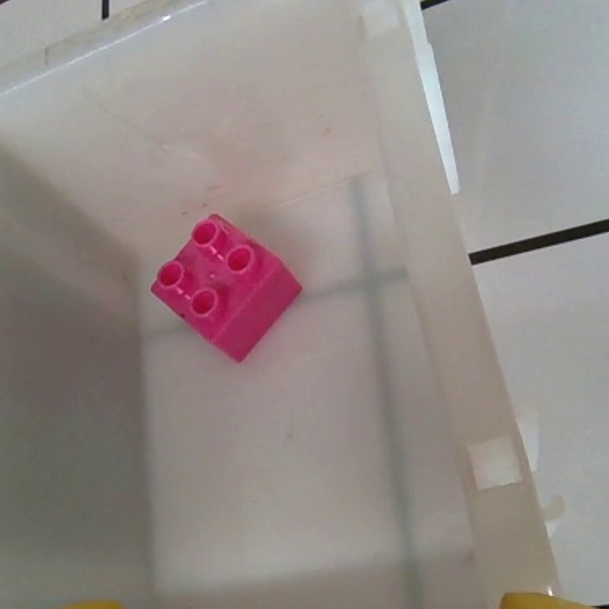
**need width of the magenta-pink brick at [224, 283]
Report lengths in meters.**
0.036

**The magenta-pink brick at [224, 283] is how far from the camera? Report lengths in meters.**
0.191

